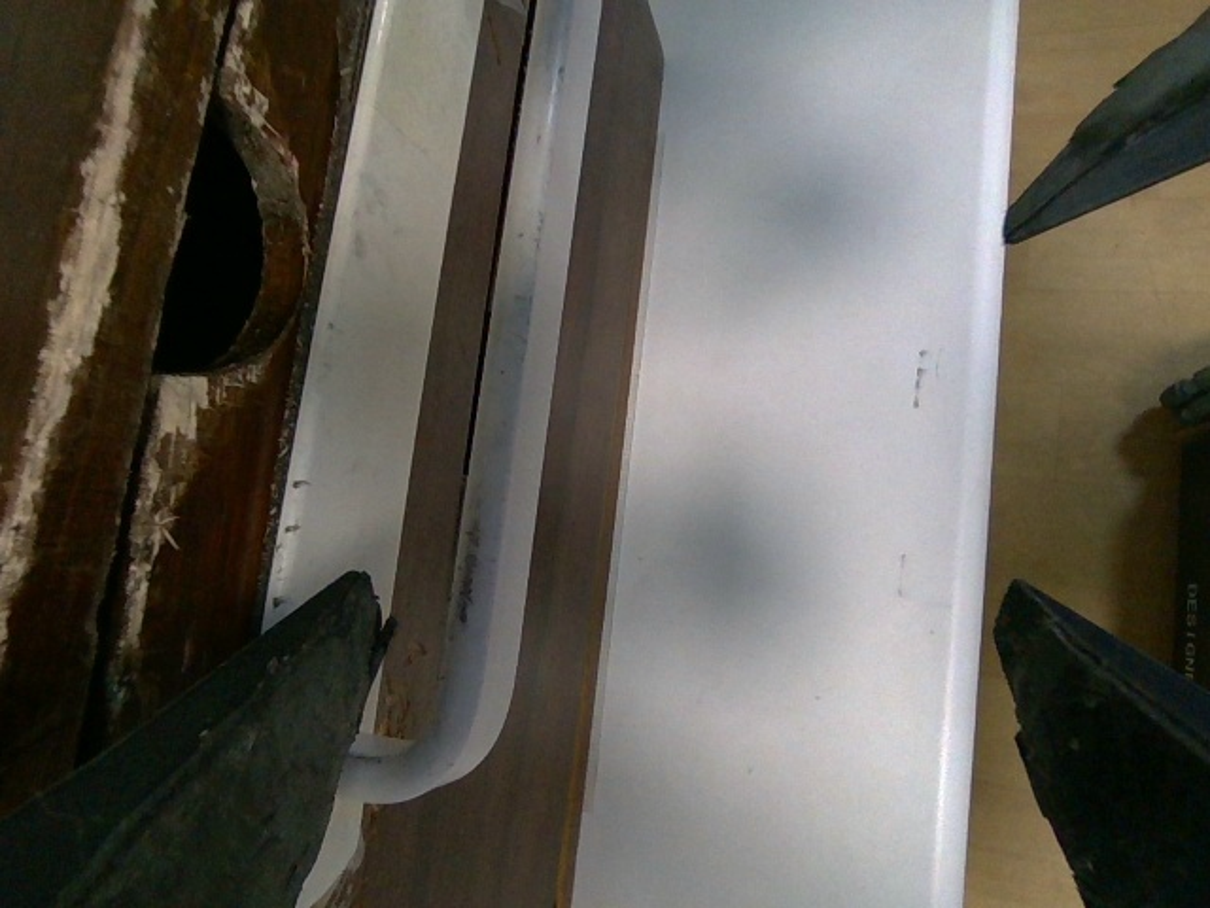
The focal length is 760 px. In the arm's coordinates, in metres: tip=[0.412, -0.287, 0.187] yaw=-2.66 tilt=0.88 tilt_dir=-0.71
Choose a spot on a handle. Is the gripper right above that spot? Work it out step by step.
Handle: at (511, 473)
Going straight down, the gripper lands at: (831, 650)
Error right in the picture ≈ -0.024 m
Error up in the picture ≈ 0.018 m
Picture right, in the arm's axes = (cos(yaw), sin(yaw)) = (cos(-2.66), sin(-2.66)) = (-0.886, -0.463)
Picture up, in the arm's axes = (-sin(yaw), cos(yaw)) = (0.463, -0.886)
Move = error right × picture right + error up × picture up = -0.024 × (-0.886, -0.463) + 0.018 × (0.463, -0.886) = (0.030, -0.005) m
Target = tip + move = (0.412, -0.287) + (0.030, -0.005) = (0.442, -0.292) m
Distance to move = √(0.030² + (-0.005)²) = 0.030 m
Lined up (within 0.02 m)? 0.030 ≥ 0.02, so no
